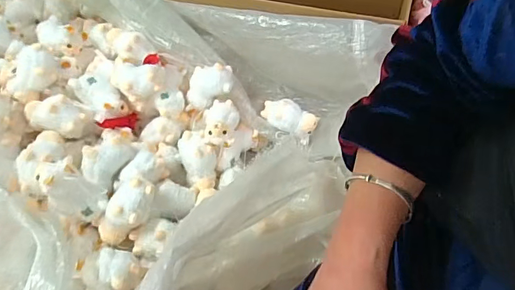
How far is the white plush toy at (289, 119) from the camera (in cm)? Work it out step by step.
Edge pixels: (264, 101), (312, 132)
Actual size ≈ 12.3 cm
Apparent size = √((312 - 264)² + (132 - 101)²) = 57 px
Focal length ≈ 410 px
Depth = focal length × actual size / apparent size = 410 × 12.3 / 57 = 88.5 cm
